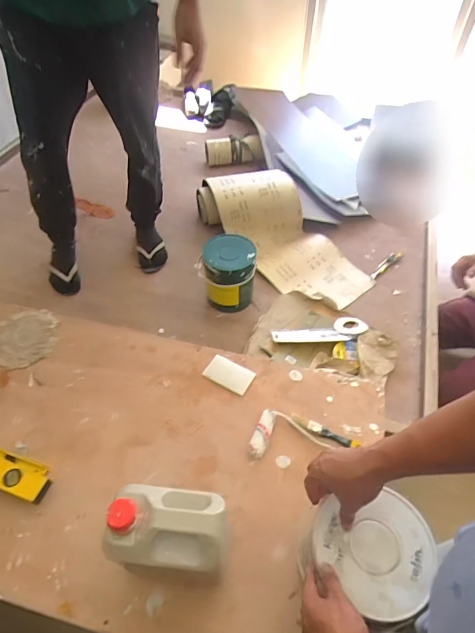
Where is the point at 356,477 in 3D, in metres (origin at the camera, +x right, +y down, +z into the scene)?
(0.155, 0.210, 0.517)

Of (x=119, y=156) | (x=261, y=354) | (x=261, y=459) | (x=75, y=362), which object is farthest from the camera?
(x=119, y=156)

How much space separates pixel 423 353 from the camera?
122.6 cm

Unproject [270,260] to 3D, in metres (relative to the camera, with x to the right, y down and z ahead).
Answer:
(0.123, -0.209, 1.477)

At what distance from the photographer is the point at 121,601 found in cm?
70.0

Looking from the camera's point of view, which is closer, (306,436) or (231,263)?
(306,436)

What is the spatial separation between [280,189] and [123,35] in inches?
28.74

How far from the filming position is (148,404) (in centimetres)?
93.8

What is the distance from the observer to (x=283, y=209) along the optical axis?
154.7 cm

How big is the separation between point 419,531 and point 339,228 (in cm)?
124.1

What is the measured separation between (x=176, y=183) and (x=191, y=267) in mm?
468

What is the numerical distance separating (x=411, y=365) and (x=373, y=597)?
32.02 inches

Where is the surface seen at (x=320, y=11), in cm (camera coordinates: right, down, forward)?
(32.0, -117.7, 152.5)

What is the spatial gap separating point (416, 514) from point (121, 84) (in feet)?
3.731

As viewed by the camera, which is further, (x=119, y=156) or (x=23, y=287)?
(x=119, y=156)

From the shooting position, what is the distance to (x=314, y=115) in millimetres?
2355

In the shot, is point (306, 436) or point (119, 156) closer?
point (306, 436)

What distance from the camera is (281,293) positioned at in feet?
4.687

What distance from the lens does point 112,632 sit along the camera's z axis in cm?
67.1

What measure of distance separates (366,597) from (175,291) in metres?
1.086

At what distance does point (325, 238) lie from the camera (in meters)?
1.571

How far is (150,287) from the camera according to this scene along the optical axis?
4.778 ft

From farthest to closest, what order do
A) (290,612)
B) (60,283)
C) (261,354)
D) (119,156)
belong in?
(119,156)
(60,283)
(261,354)
(290,612)
